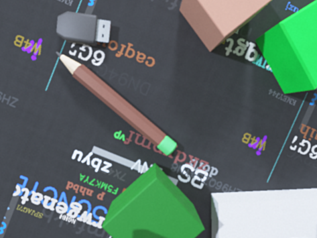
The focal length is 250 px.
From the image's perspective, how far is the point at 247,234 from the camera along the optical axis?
6.58 inches

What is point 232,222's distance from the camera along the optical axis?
0.546 ft

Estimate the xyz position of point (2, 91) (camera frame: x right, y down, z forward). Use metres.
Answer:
(-0.108, -0.019, 0.180)

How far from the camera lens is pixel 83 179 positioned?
18.3 cm

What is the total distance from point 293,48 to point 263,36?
2.7cm

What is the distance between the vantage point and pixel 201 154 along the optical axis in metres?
0.18

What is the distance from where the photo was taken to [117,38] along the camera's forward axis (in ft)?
0.59

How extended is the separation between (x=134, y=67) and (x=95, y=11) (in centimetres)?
4.6

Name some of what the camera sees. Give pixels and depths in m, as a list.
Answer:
- plug (83,29): 0.172 m
- block (290,218): 0.168 m
- cube (152,220): 0.143 m
- pencil (118,105): 0.173 m

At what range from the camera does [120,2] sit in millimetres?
181

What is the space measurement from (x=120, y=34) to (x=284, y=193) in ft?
0.54

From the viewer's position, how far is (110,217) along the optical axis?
145 millimetres

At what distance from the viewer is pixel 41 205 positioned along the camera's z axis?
0.599ft

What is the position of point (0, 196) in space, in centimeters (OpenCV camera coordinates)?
(-11.3, 5.5, 18.1)
